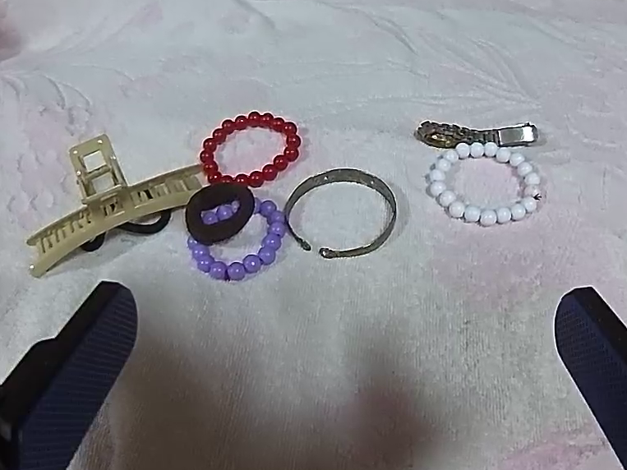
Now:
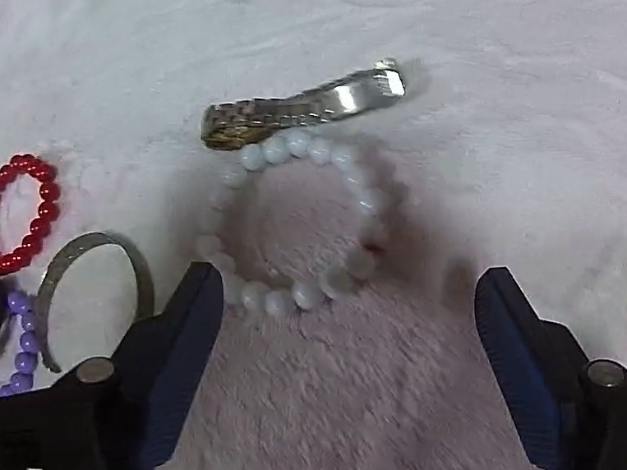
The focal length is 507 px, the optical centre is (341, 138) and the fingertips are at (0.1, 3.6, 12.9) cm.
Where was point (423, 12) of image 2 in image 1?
[537, 108]
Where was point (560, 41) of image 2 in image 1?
[608, 136]
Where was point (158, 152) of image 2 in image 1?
[386, 137]
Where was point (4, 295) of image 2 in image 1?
[251, 197]
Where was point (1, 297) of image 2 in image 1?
[250, 197]
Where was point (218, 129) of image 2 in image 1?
[433, 133]
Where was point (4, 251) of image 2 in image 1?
[228, 172]
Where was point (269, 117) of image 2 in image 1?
[462, 135]
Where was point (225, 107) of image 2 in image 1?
[435, 124]
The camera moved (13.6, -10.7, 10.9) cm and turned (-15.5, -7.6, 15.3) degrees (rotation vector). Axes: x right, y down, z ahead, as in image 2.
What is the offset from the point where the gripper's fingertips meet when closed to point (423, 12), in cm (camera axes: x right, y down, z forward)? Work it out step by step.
Match in image 1: (537, 108)
Lens distortion: too large to triangulate
Depth: about 21.3 cm
Right of the camera: about 3.6 cm
Down from the camera: about -5.5 cm
Offset = (right, down, depth) - fingertips = (3.6, -5.5, 21.3) - (0.1, 3.6, 12.9) = (3.5, -9.1, 8.4) cm
Is that point where the fingertips would close? no
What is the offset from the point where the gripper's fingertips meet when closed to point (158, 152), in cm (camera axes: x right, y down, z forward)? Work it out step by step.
Match in image 1: (386, 137)
Lens distortion: small
With the camera's turn undone = (386, 137) rotated by (15.5, 7.6, -15.3) degrees = (437, -26)
Disparity in x = 437 - 158 = 279 px
Pixels from centre = 437 - 341 = 96 px
Depth = (focal length * move right - pixels from centre * move ahead) / disparity = (507 * 13.6 - 96 * 10.9) / 279 = (6895.2 - 1046.4) / 279 = 5848.8 / 279 = 21.0 cm
Right of the camera: about -8.0 cm
Down from the camera: about 0.6 cm
Offset = (right, down, depth) - fingertips = (-8.0, 0.6, 21.0) - (0.1, 3.6, 12.9) = (-8.1, -3.0, 8.1) cm
Is that point where the fingertips would close? no
